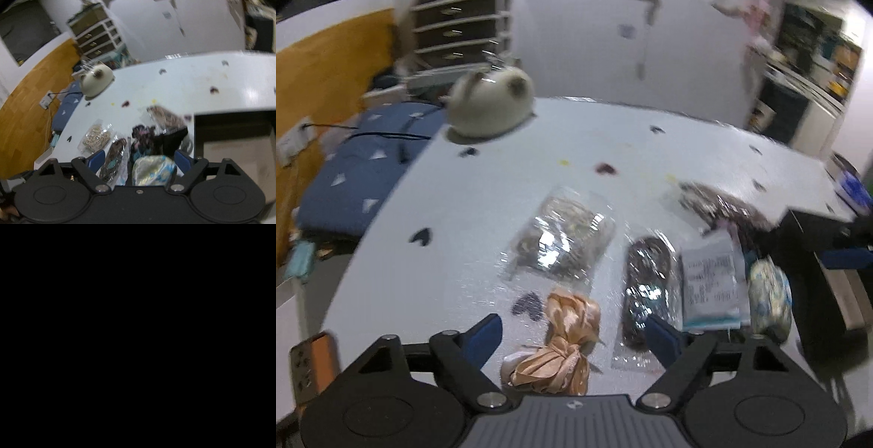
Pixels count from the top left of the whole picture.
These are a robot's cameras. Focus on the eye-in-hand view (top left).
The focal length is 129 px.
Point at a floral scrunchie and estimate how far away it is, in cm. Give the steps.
Location: (143, 140)
Edges: (132, 143), (153, 144)
Apparent size = sqrt((153 - 132)^2 + (144 - 143)^2) = 21 px
True size: about 4.2 cm
Distance from the camera = focal length * true size / apparent size = 129 * 4.2 / 21 = 25.8 cm
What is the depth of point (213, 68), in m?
0.39
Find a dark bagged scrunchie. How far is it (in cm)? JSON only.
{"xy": [114, 160], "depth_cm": 30.6}
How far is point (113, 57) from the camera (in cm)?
94.5
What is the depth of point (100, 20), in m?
0.77
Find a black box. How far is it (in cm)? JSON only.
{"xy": [231, 131], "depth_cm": 23.3}
